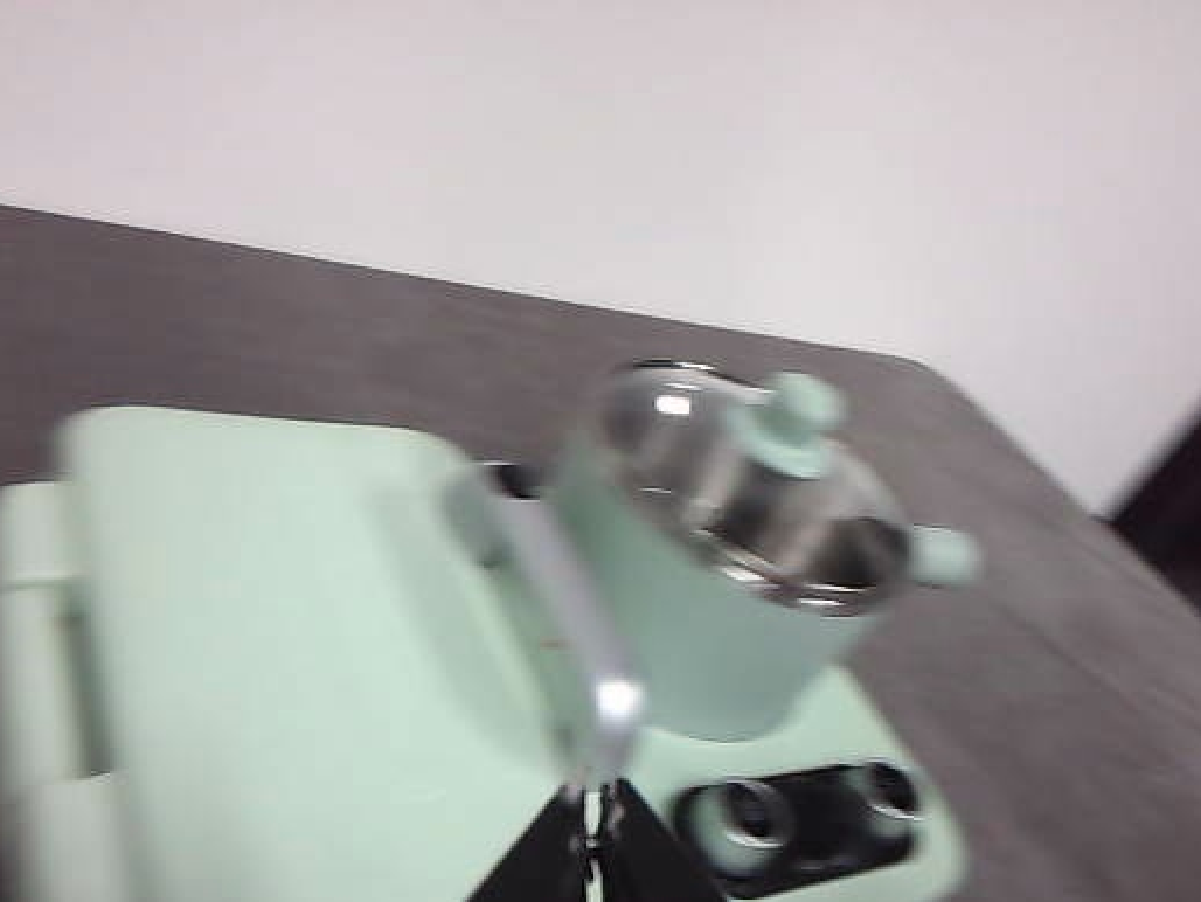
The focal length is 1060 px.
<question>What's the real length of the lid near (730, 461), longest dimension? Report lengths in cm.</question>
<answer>About 15.0 cm</answer>
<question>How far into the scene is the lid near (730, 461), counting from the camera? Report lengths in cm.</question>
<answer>About 45.4 cm</answer>
